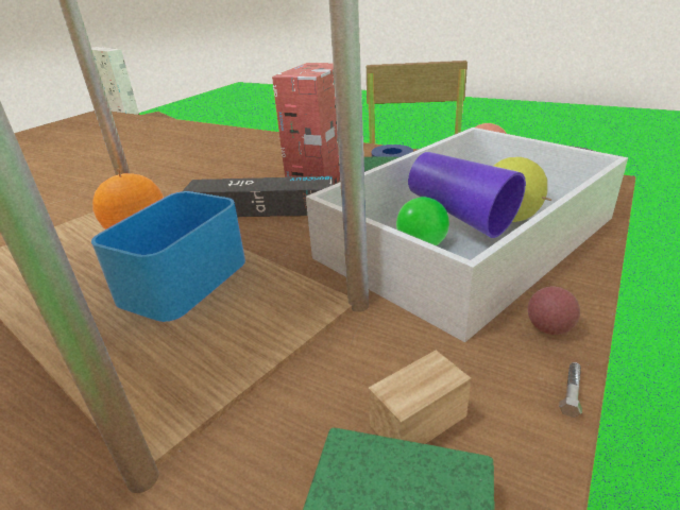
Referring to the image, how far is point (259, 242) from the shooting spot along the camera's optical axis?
55.7cm

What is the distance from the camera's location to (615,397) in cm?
146.5

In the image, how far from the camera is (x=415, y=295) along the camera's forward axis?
0.413 metres

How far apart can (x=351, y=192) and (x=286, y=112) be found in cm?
30.6

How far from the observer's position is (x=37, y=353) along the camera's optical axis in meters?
0.401

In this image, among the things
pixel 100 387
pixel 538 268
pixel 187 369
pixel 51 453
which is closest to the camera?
pixel 100 387

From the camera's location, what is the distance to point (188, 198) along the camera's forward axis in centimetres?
50.9

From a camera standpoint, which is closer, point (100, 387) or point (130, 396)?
point (100, 387)

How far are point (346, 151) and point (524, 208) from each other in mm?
261

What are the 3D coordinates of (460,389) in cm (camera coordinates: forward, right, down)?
(30.4, 7.9, 8.8)

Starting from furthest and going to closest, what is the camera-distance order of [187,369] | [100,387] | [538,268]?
[538,268] > [187,369] > [100,387]

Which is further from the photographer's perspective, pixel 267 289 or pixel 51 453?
pixel 267 289

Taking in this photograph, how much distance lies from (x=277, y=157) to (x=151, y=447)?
0.583 metres

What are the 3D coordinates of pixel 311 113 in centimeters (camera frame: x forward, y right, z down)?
(61.4, -3.7, -18.7)

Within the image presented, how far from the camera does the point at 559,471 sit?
287 mm

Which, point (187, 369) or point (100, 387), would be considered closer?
point (100, 387)

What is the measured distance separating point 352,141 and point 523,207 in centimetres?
26.0

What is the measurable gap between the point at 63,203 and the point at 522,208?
64.2cm

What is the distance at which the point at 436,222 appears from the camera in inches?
18.96

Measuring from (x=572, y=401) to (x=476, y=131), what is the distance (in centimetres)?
42.0

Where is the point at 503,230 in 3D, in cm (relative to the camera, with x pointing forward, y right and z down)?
(50.4, 17.6, -2.7)

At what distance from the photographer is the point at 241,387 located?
0.354 m

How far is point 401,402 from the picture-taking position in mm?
291
